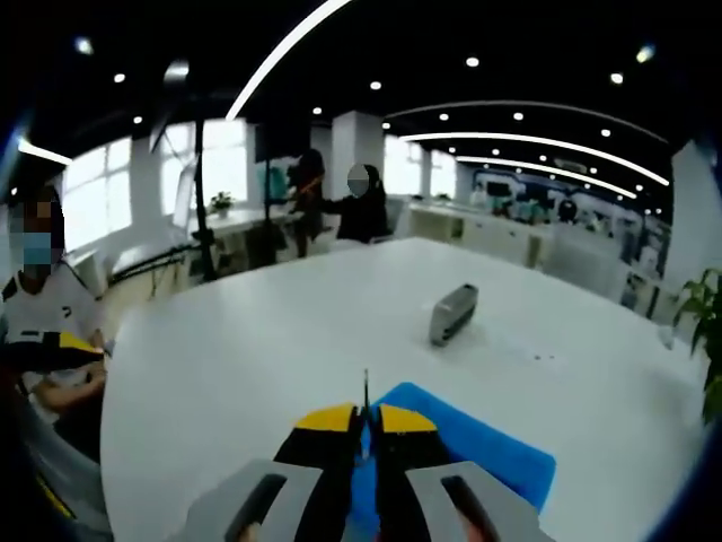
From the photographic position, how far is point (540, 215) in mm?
3662

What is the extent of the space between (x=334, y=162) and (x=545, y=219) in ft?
13.518

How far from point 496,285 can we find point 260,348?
591mm

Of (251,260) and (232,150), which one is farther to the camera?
(232,150)

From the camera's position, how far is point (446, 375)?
0.289 m

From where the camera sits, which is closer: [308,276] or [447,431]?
[447,431]

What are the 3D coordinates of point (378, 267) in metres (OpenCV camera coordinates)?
(0.042, -0.057, 0.685)

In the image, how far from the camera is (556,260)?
3.345 ft

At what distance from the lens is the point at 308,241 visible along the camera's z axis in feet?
7.293

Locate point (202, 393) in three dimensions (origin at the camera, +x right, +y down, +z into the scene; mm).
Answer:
(-205, 136, 229)

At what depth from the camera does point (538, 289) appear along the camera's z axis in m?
0.564

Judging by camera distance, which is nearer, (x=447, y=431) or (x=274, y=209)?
(x=447, y=431)

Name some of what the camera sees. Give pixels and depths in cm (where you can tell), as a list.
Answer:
- tweezers (366,393)
- container (485,453): 15.4 cm

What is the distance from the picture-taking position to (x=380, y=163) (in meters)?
3.339

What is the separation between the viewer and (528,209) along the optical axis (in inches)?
151.56

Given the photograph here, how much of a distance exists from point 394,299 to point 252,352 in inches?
11.81

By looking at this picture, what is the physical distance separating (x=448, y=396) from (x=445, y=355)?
0.083 metres

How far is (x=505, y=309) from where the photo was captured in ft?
1.491
